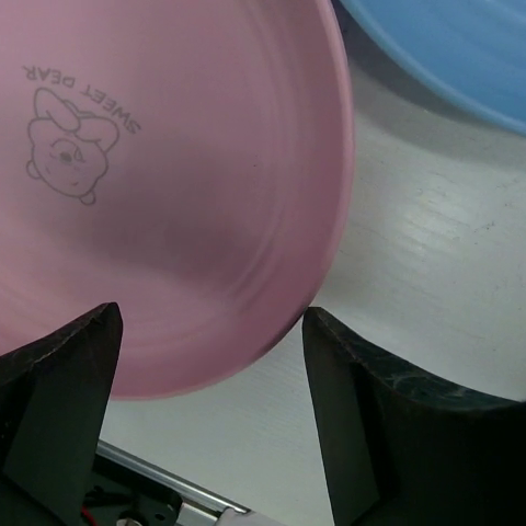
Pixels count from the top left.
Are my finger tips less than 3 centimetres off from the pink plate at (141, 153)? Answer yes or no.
no

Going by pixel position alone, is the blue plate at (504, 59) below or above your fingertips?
above

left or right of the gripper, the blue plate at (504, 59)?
right

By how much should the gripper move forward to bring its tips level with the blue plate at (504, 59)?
about 2.5 centimetres

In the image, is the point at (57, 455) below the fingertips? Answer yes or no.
yes

